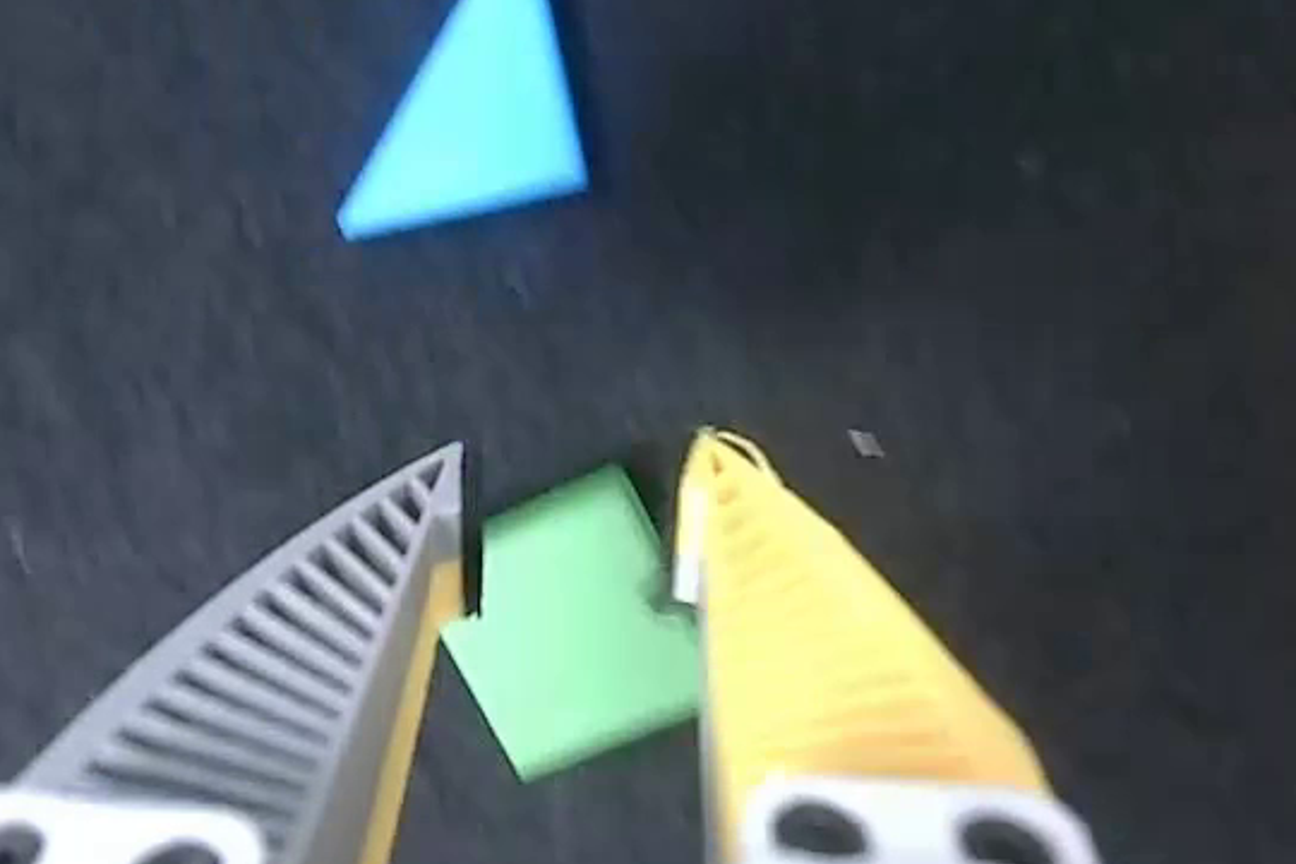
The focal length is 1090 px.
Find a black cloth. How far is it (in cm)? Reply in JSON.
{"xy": [942, 30], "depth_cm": 13.8}
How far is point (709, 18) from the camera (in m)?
0.140
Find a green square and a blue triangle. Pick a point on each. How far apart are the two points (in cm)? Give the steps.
Green square: pixel (567, 658), depth ≈ 15.7 cm
Blue triangle: pixel (483, 138), depth ≈ 14.0 cm
Offset across the image ≈ 7.3 cm
Depth offset = 15.7 − 14.0 = 1.7 cm
Total distance = √(offset across the image² + depth offset²) = √(7.3² + 1.7²) = 7.5 cm
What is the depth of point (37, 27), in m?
0.148
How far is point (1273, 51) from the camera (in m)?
0.136
